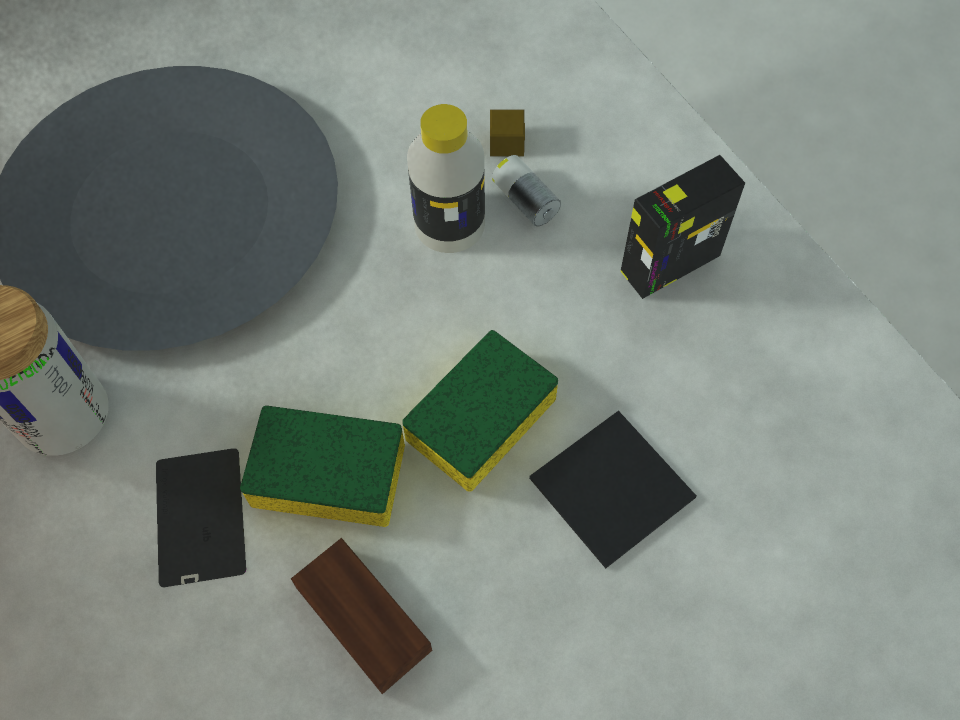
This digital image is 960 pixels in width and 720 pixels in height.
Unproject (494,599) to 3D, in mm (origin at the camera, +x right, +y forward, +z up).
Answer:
(9, 657, -147)

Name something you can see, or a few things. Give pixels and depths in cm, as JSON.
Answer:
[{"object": "card", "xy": [199, 518], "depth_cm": 68.2}, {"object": "bottle", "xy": [447, 181], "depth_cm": 70.3}]

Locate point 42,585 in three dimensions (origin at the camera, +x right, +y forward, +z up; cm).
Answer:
(-27.1, 66.4, -14.0)

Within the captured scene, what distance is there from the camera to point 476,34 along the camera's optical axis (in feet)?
2.86

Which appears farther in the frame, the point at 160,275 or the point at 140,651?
the point at 160,275

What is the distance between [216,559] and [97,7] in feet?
1.63

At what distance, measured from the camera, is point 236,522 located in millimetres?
681

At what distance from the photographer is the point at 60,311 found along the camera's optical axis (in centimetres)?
73.7

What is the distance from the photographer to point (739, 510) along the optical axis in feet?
2.24

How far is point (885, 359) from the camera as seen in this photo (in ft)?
2.40

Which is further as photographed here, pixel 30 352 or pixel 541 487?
pixel 541 487

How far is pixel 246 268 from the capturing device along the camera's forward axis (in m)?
0.76

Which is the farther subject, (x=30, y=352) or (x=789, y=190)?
(x=789, y=190)

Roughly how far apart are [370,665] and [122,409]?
249 millimetres

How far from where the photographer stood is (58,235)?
0.78m

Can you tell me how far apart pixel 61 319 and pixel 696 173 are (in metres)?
0.44

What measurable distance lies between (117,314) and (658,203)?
0.38 metres

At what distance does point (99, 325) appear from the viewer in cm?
73.2
